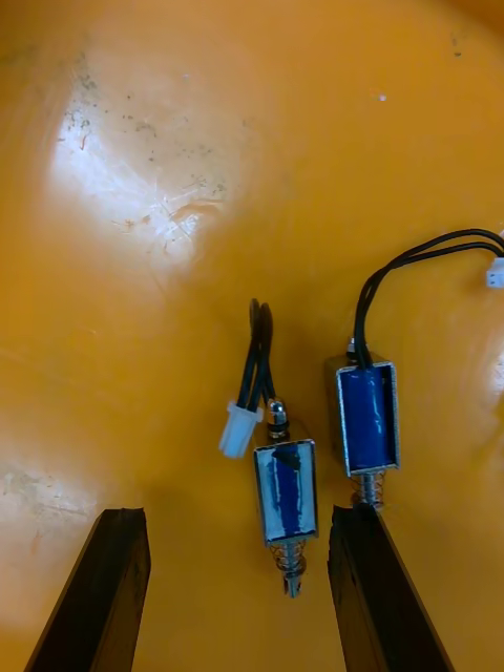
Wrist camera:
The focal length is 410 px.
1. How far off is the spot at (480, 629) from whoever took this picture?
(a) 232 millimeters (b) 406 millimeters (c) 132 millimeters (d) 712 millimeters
(c)
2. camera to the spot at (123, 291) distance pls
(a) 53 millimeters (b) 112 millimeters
(b)
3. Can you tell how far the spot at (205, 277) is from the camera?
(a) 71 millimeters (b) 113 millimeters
(b)
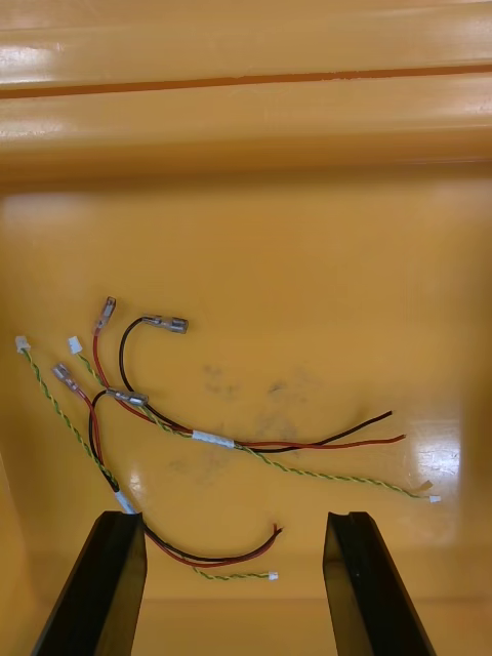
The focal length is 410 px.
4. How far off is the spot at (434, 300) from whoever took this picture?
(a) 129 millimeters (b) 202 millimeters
(b)
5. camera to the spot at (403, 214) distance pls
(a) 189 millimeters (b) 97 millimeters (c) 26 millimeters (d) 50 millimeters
(a)
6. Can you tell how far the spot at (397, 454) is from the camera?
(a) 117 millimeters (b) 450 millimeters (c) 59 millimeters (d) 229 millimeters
(d)
